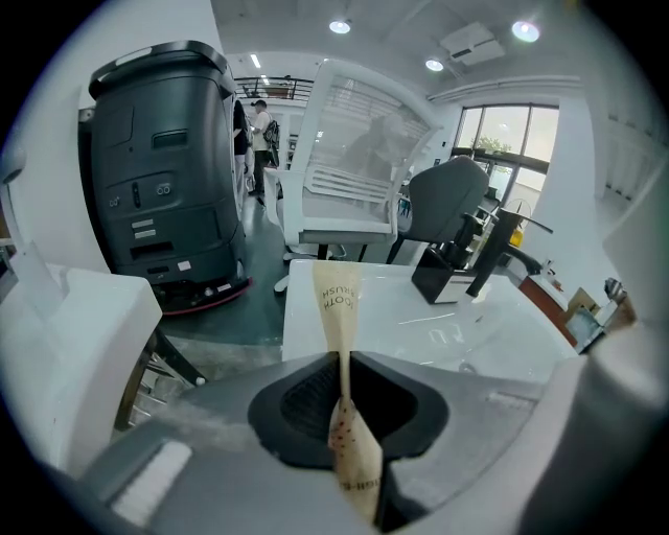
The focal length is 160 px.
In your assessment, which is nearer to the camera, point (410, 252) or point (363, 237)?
point (363, 237)

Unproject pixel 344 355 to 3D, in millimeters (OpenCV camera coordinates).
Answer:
(5, 59, 99)

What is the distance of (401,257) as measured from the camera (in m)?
1.508

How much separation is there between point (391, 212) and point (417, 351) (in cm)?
59.5

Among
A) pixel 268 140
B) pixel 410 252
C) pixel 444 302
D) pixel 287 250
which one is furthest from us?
pixel 268 140

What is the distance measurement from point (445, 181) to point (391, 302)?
59.6 centimetres

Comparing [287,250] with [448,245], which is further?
[287,250]

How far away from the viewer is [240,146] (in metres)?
1.253

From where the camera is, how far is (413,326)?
0.182 meters

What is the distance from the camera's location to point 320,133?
13.78 inches

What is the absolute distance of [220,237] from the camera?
0.534 meters

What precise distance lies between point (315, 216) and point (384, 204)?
31.5 centimetres

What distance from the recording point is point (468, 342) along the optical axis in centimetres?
17.6

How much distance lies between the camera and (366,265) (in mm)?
257

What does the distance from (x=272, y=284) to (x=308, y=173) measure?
588mm

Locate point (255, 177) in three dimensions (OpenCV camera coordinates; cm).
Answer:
(-158.8, -182.9, 264.0)

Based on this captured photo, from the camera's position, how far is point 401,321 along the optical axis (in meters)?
0.185

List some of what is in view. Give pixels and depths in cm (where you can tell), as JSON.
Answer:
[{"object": "counter", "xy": [407, 304], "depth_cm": 20.8}, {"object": "packet", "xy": [340, 313]}]
